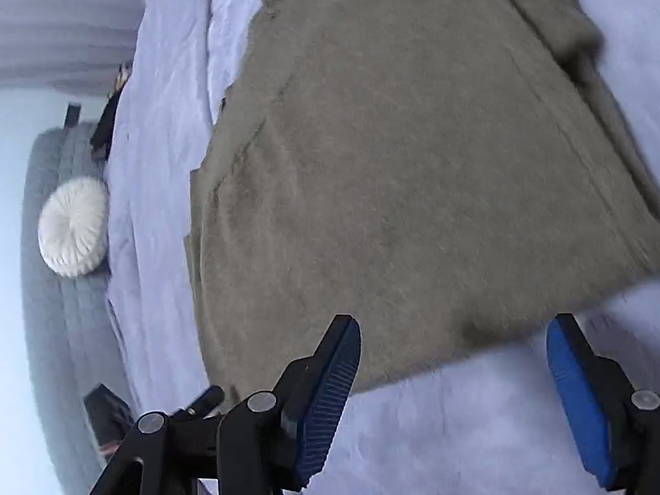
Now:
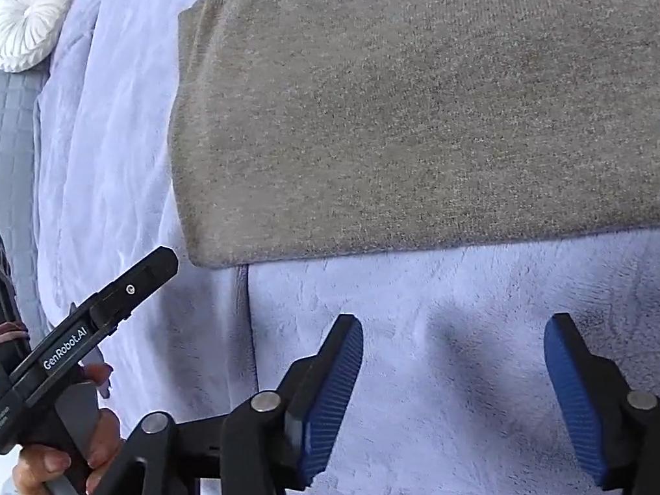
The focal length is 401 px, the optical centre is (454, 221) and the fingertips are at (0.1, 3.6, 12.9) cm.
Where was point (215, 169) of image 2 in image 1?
[226, 357]
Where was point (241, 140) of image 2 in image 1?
[234, 337]
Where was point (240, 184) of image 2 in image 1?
[242, 365]
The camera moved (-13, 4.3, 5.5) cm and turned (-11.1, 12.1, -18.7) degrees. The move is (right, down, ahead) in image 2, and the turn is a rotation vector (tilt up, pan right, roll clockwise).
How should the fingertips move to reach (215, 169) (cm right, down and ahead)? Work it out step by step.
Same point in image 1: (226, 357)
Lens distortion: too large to triangulate
Estimated depth ≈ 24.5 cm
Right of the camera ≈ -16.8 cm
Down from the camera ≈ -3.7 cm
Offset = (right, down, depth) − fingertips = (-16.8, -3.7, 24.5) − (0.1, 3.6, 12.9) = (-16.9, -7.3, 11.6) cm
Would closing now pinch that exact spot? no
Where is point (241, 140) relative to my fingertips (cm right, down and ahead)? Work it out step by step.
Same point in image 1: (234, 337)
Lens distortion: too large to triangulate
Estimated depth ≈ 23.3 cm
Right of the camera ≈ -14.0 cm
Down from the camera ≈ -5.3 cm
Offset = (right, down, depth) − fingertips = (-14.0, -5.3, 23.3) − (0.1, 3.6, 12.9) = (-14.1, -8.9, 10.4) cm
Would closing now pinch that exact spot? no
